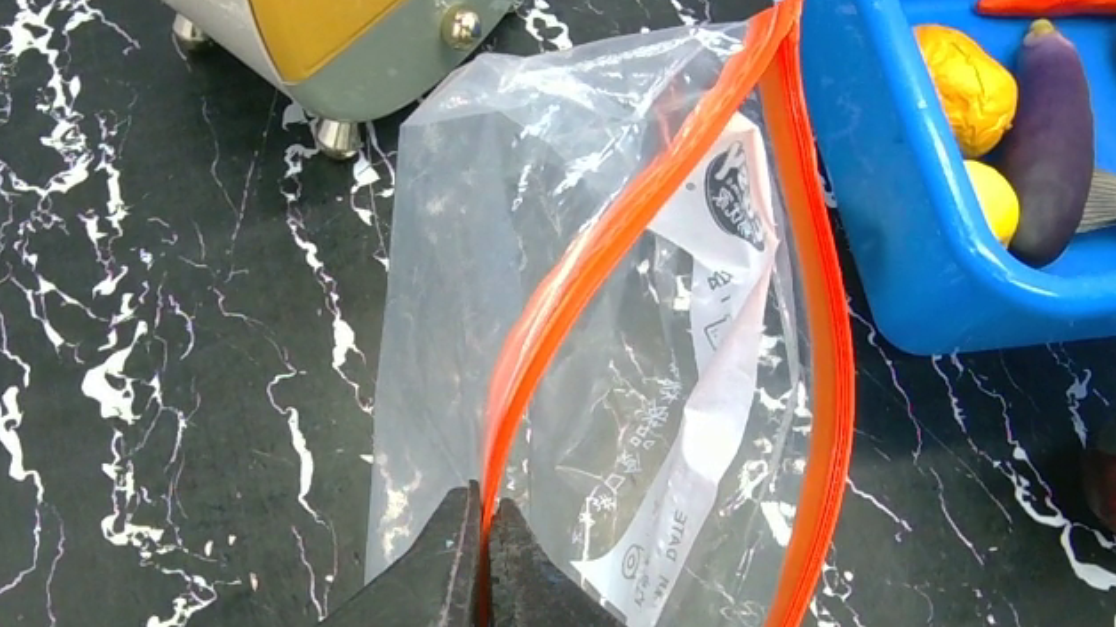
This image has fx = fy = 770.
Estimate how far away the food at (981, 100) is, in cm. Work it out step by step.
Real size ≈ 6.6 cm
Edge pixels: (954, 29), (996, 140)
Apparent size = √((996 − 954)² + (140 − 29)²) = 119 px
Distance from the camera = focal length × real size / apparent size = 770 × 6.6 / 119 = 42.7 cm
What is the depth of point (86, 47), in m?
0.478
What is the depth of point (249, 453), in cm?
39.6
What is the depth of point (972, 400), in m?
0.418
